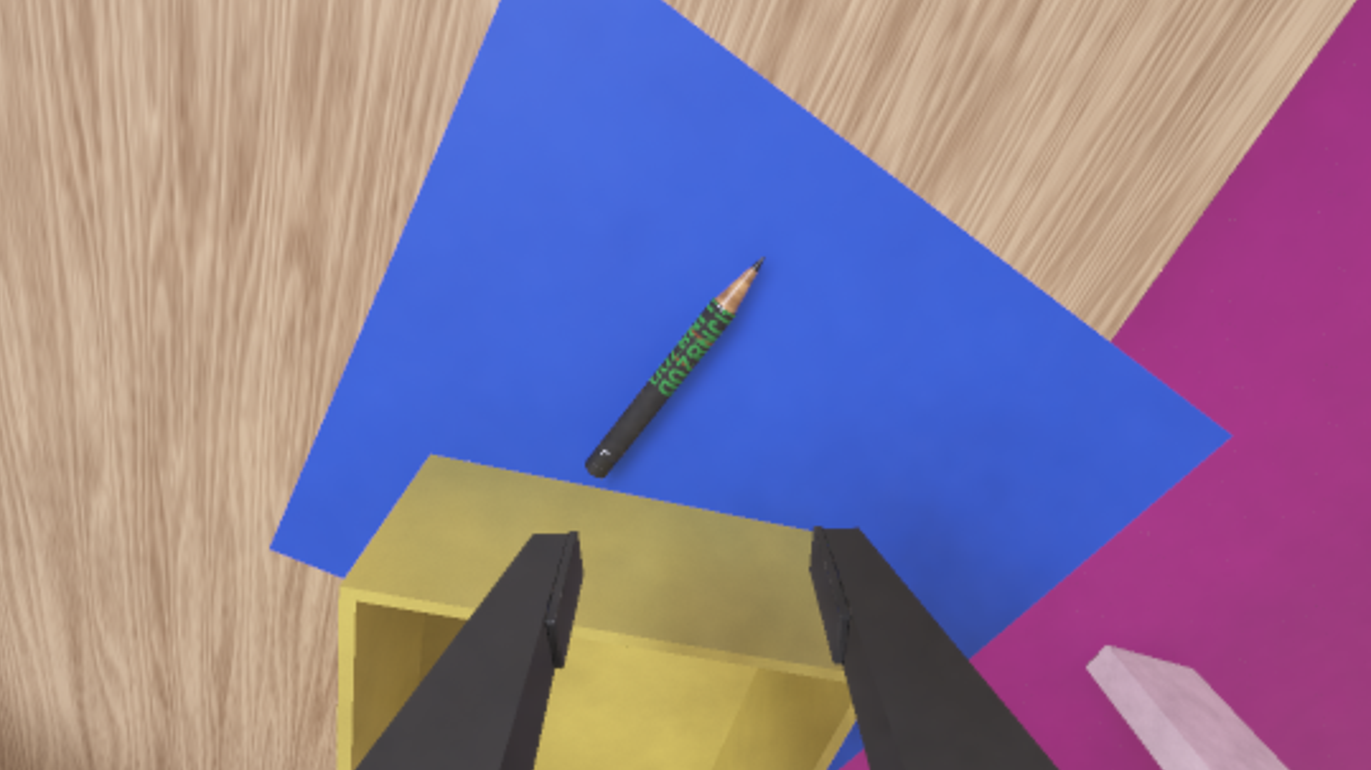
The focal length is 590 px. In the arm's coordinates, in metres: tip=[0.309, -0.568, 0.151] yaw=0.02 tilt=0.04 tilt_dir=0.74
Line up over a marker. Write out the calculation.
Marker: pixel (670, 374)
Where the gripper would land: (683, 362)
Offset right in the picture ≈ -0.006 m
Offset up in the picture ≈ -0.005 m
Picture right, in the arm's axes = (cos(yaw), sin(yaw)) = (cos(0.02), sin(0.02)) = (1.000, 0.020)
Picture up, in the arm's axes = (-sin(yaw), cos(yaw)) = (-0.020, 1.000)
Move = offset right × picture right + offset up × picture up = -0.006 × (1.000, 0.020) + (-0.005) × (-0.020, 1.000) = (-0.006, -0.005) m
New position = tip + move = (0.309, -0.568) + (-0.006, -0.005) = (0.303, -0.573) m
Distance to move = √((-0.006)² + (-0.005)²) = 0.008 m
Lined up already (within 0.02 m)? 0.008 < 0.02, so yes
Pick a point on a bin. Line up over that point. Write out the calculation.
Bin: pixel (626, 728)
Where the gripper would land: (683, 362)
Offset right in the picture ≈ -0.039 m
Offset up in the picture ≈ -0.236 m
Picture right, in the arm's axes = (cos(yaw), sin(yaw)) = (cos(0.02), sin(0.02)) = (1.000, 0.020)
Picture up, in the arm's axes = (-sin(yaw), cos(yaw)) = (-0.020, 1.000)
Move = offset right × picture right + offset up × picture up = -0.039 × (1.000, 0.020) + (-0.236) × (-0.020, 1.000) = (-0.034, -0.237) m
New position = tip + move = (0.309, -0.568) + (-0.034, -0.237) = (0.275, -0.805) m
Distance to move = √((-0.034)² + (-0.237)²) = 0.239 m
Lined up already (within 0.02 m)? 0.239 ≥ 0.02, so no
